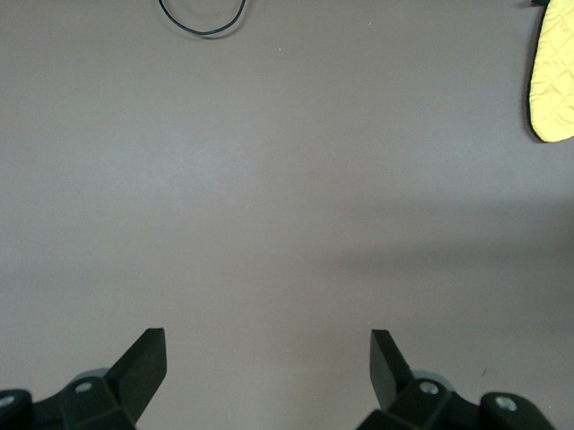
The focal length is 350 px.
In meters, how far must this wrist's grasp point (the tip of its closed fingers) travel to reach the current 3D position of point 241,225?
0.457

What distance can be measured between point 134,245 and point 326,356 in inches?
15.77

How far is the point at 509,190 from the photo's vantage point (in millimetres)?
602

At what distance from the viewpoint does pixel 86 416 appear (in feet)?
0.311

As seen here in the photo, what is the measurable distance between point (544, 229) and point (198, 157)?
2.039ft

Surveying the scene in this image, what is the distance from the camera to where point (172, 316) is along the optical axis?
631 mm

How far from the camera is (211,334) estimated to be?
63.4 centimetres

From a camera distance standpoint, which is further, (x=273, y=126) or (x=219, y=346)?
(x=219, y=346)

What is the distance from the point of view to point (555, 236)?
2.000 ft

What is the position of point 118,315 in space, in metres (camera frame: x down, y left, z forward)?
(0.178, 0.313, 0.633)

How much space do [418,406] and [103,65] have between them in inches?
26.88

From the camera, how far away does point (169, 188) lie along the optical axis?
608 mm

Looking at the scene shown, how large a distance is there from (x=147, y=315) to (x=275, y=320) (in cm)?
23.5

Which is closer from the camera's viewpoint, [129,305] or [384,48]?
[384,48]

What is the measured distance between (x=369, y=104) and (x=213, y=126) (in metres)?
0.270

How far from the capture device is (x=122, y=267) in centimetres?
62.3

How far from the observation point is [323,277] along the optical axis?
0.620 meters

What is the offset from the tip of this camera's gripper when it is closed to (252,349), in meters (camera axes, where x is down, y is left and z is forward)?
(0.178, 0.058, 0.472)

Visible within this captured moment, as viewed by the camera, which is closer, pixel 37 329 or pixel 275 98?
pixel 275 98

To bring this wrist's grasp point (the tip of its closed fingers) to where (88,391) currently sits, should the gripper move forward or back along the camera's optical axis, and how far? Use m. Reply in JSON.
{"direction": "back", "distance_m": 0.056}

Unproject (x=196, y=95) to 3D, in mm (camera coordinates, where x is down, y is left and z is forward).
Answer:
(-211, 159, 592)

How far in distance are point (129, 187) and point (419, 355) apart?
60.3 cm

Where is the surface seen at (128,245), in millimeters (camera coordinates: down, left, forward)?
(47, 288, 619)

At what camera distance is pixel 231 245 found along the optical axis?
2.023ft

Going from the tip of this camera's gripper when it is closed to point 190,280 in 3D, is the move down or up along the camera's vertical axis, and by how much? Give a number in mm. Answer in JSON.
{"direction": "down", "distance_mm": 49}
